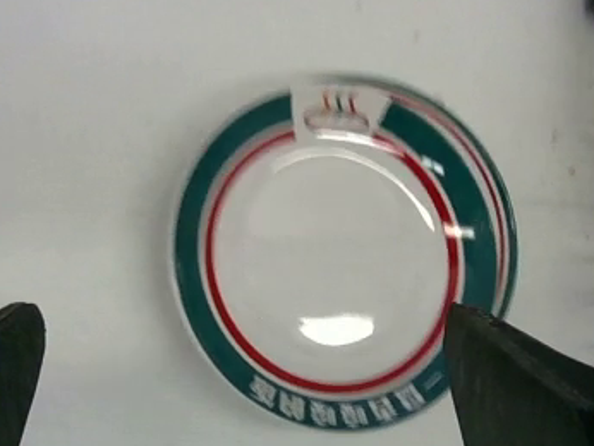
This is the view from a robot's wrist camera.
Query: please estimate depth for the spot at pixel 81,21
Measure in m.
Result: about 0.409 meters
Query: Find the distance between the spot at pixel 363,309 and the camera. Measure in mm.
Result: about 410 millimeters
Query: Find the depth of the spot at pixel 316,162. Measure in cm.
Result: about 41.6 centimeters
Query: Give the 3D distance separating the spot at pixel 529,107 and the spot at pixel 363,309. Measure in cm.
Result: about 19.2 centimeters
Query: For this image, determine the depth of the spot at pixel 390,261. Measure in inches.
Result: about 16.5 inches
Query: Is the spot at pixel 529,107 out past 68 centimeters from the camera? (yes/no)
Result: no
